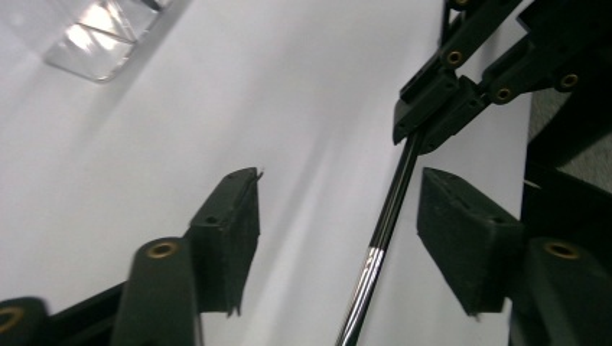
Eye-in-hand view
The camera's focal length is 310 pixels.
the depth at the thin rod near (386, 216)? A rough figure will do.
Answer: As far as I can tell, the thin rod near (386, 216) is 13 centimeters from the camera.
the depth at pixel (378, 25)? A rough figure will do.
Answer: As far as I can tell, pixel (378, 25) is 27 centimeters from the camera.
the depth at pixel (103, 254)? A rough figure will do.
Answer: As far as I can tell, pixel (103, 254) is 19 centimeters from the camera.
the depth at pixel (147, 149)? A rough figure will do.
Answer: As far as I can tell, pixel (147, 149) is 21 centimeters from the camera.
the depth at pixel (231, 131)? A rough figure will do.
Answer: As far as I can tell, pixel (231, 131) is 22 centimeters from the camera.
